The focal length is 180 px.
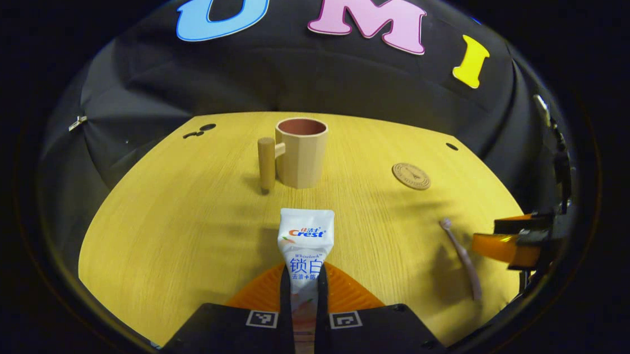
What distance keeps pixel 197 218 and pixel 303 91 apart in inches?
18.72

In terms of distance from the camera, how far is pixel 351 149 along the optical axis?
0.402 metres

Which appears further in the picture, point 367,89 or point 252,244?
point 367,89

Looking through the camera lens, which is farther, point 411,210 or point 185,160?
point 185,160

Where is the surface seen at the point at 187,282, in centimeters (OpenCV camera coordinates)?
(-14.5, 13.5, 13.1)

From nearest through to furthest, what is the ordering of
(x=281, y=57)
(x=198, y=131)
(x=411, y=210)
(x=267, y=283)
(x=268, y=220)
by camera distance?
(x=267, y=283), (x=268, y=220), (x=411, y=210), (x=281, y=57), (x=198, y=131)

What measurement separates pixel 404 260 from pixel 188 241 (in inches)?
11.25

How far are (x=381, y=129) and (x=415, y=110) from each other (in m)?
0.178

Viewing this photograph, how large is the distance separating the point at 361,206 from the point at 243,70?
517 mm

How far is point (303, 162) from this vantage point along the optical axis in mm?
254

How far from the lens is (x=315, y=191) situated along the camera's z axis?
28.1 centimetres

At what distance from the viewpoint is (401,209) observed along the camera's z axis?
0.871 ft

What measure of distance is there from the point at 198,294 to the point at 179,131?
53.6 centimetres

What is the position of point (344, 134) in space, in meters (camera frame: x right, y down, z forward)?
(0.080, -0.127, 0.458)

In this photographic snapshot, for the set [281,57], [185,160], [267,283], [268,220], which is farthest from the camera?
[281,57]

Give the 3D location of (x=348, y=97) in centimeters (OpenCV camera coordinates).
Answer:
(10.8, -28.5, 50.6)

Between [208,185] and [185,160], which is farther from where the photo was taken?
[185,160]

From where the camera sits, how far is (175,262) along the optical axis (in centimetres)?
14.7

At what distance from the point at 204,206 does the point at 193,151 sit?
0.205m

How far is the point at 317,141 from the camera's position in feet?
0.779

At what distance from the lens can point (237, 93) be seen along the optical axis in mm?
475

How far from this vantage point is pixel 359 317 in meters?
0.057

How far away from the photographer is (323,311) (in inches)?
2.70
